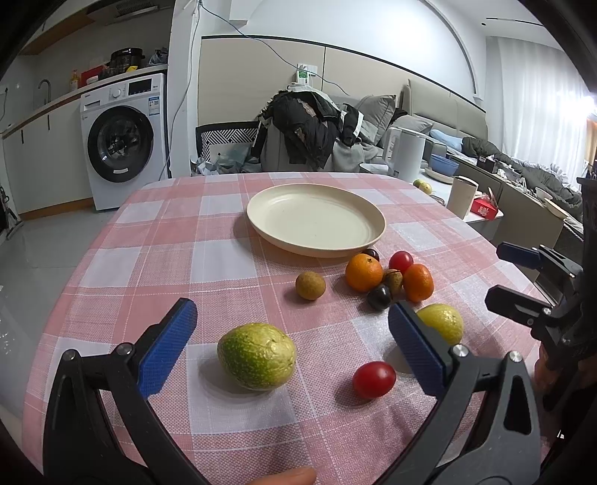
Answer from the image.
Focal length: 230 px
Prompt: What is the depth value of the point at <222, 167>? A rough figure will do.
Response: around 175 cm

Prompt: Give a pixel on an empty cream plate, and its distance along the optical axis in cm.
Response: <315, 220>, 38 cm

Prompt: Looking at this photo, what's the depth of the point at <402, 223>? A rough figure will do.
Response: around 41 cm

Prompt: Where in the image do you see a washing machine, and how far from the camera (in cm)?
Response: <123, 138>, 118 cm

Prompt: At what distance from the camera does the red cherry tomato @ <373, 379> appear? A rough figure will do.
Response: around 14 cm

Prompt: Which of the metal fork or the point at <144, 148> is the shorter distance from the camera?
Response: not in view

